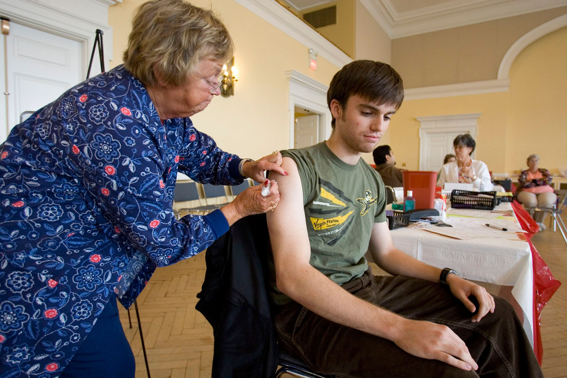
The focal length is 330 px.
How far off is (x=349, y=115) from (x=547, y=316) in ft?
7.77

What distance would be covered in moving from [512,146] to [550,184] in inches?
105

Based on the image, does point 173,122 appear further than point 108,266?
Yes

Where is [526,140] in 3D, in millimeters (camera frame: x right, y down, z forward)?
(6639, -1326, 8977)

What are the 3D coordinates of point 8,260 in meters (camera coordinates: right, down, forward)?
(-0.64, 0.17, 0.77)

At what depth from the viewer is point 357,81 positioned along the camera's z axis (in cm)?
119

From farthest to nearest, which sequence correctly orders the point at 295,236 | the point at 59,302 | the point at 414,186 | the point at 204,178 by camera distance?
the point at 414,186 > the point at 204,178 > the point at 295,236 > the point at 59,302

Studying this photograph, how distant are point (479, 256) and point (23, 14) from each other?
3771 mm

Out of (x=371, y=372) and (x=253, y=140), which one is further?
(x=253, y=140)

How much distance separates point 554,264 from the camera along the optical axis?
3566mm

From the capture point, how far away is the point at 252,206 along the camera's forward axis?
0.93 m

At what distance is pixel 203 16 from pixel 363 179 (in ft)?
2.59

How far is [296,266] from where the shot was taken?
3.16 ft

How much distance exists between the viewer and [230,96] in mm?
5027

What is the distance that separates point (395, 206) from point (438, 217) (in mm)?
282

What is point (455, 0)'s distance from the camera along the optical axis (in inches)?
359

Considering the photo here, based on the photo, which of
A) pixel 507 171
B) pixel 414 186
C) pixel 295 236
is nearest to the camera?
pixel 295 236

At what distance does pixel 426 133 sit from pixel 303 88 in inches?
206

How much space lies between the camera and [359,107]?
3.96ft

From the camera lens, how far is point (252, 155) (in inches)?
219

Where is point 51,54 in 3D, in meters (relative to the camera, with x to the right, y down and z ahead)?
(-2.18, -1.26, 3.10)

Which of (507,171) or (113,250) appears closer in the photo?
(113,250)

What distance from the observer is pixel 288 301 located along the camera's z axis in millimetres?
1078
